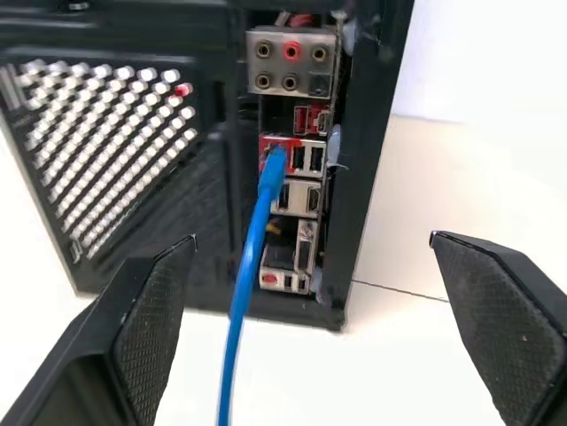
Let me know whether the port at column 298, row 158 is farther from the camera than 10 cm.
yep
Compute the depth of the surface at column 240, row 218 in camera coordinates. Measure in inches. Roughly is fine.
8 in
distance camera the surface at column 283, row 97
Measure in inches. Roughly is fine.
7 in
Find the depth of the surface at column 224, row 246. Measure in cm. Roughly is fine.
22 cm
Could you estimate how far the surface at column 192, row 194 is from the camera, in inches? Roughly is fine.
8 in
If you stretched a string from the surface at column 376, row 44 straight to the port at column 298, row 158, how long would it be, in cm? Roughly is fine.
6 cm
